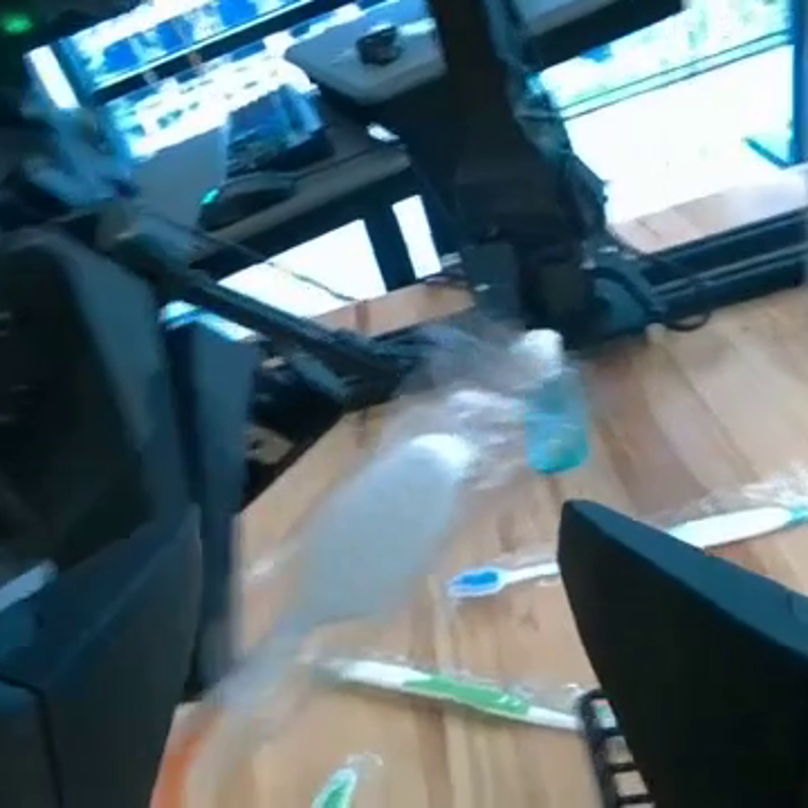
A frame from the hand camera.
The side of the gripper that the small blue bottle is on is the right.
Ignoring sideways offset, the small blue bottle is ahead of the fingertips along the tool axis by 31.1 cm.
